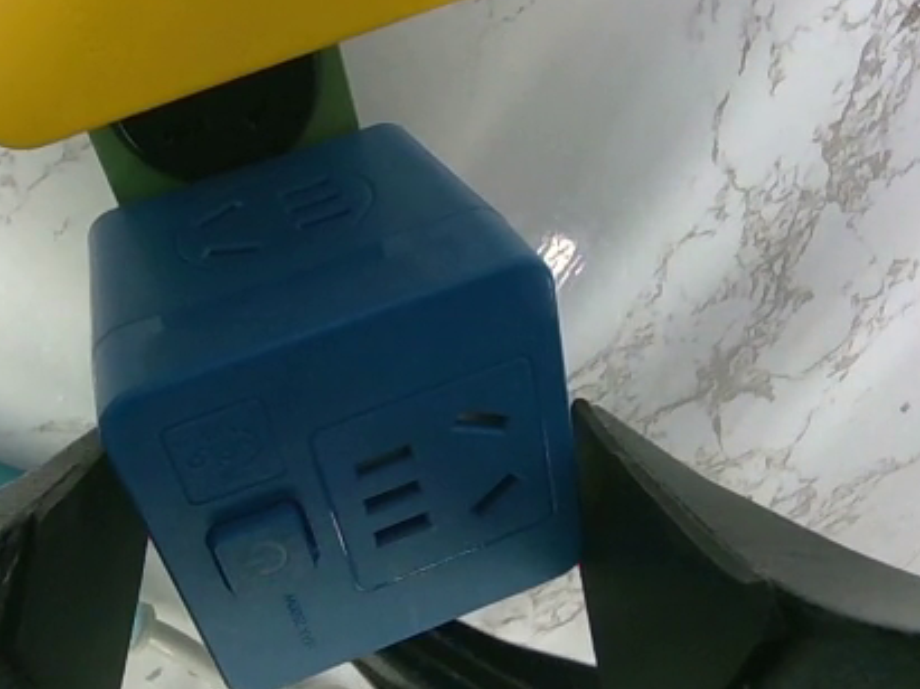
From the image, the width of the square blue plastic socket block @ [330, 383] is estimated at 2.3 inches.
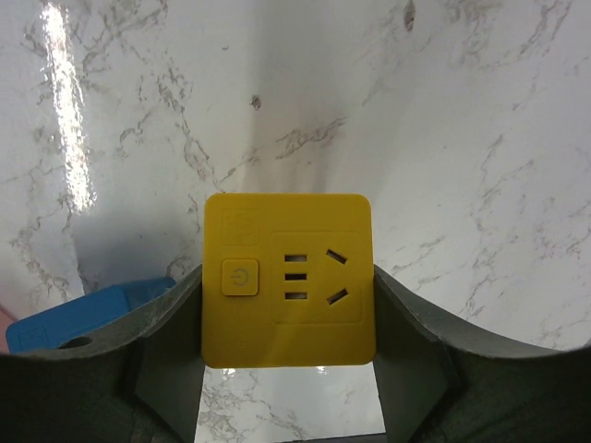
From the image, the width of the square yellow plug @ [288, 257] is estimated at 2.3 inches.
